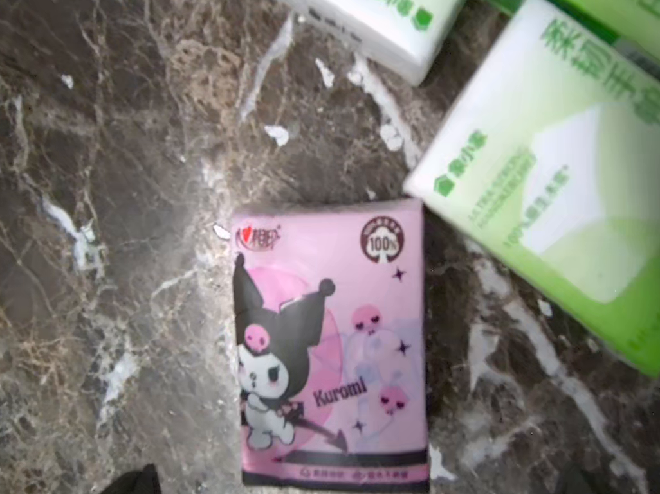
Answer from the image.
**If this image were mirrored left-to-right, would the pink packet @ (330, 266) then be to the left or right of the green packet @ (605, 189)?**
Right.

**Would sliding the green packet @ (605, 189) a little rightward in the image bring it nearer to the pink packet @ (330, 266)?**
No.

